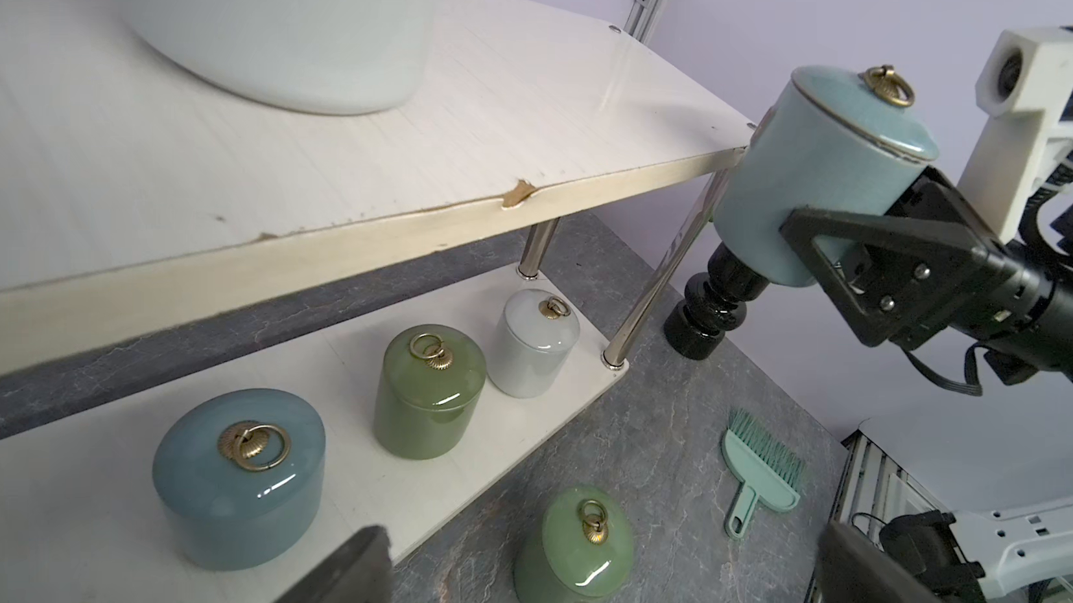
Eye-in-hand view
Operator: Which edge of the image, left or right, should be trimmed inward to remove the pale blue canister at pixel (240, 455) while keeping the white canister at pixel (539, 325)?
Options: right | left
Robot: left
Operator: Assuming identical actual sizes, which would cover more pixels: the white canister at pixel (539, 325) or the pale blue canister at pixel (240, 455)?
Options: the pale blue canister | the white canister
Robot: the pale blue canister
Operator: Knock the pale blue canister at pixel (240, 455) into the white canister at pixel (539, 325): which way does the white canister at pixel (539, 325) go on camera, left or right?
Options: right | left
Robot: right
Operator: Suppose a laser rangefinder on the camera measures both. Which reflection returns later, the pale blue canister at pixel (240, 455) or the white canister at pixel (539, 325)?
Options: the pale blue canister | the white canister
Robot: the white canister
